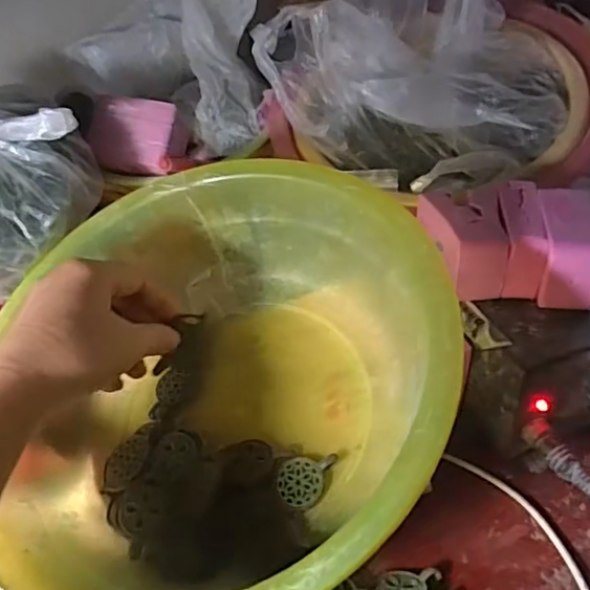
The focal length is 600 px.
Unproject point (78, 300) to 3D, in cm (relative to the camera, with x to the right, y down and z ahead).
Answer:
(-10.9, 0.3, 29.8)

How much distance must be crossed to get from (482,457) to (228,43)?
383 mm

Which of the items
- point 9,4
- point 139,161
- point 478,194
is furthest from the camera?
point 9,4

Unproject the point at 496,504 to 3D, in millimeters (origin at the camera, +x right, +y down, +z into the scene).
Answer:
(121, 127, 367)

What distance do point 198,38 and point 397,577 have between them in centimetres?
42.2

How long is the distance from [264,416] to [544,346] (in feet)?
0.56

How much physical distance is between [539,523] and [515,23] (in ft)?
1.30

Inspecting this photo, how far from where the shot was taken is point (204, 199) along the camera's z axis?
0.40m

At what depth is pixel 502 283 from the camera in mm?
364

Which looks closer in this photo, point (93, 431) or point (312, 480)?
point (312, 480)

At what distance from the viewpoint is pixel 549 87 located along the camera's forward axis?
0.48 m

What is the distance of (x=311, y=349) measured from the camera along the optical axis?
0.40 m

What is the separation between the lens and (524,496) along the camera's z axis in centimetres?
37.1

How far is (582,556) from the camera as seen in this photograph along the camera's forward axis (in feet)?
1.13

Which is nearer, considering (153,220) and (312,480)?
(312,480)

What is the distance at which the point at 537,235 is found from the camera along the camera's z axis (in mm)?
345

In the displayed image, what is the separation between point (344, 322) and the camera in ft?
1.30

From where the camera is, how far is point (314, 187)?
14.20 inches

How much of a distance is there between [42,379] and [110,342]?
1.90 inches

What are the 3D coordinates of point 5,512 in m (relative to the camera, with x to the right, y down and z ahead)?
(-0.143, 0.107, 0.291)

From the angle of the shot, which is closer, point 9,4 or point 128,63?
point 128,63

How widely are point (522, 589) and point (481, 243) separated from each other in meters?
0.19

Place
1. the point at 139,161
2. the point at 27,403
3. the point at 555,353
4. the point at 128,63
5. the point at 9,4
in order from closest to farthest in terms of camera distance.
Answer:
the point at 27,403, the point at 555,353, the point at 139,161, the point at 128,63, the point at 9,4
